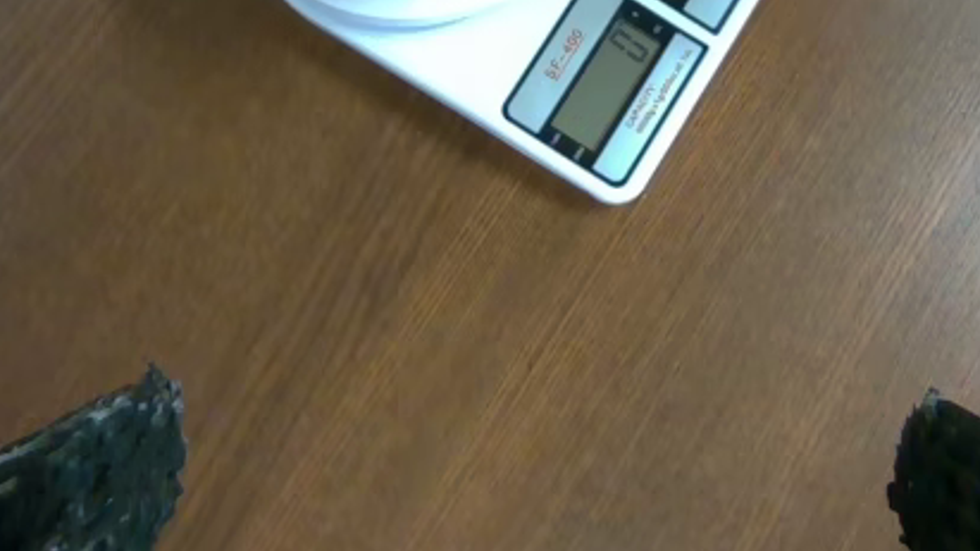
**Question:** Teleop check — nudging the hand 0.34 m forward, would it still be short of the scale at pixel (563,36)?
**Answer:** no

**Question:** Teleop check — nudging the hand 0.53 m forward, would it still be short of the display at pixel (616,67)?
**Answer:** no

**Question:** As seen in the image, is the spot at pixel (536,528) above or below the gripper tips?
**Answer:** below

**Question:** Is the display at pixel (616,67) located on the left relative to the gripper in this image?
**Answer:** no

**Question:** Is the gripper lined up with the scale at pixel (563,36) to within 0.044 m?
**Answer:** yes

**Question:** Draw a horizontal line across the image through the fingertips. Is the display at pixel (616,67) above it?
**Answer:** yes

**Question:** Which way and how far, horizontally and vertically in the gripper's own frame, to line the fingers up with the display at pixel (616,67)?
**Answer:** 0.025 m to the right and 0.028 m down

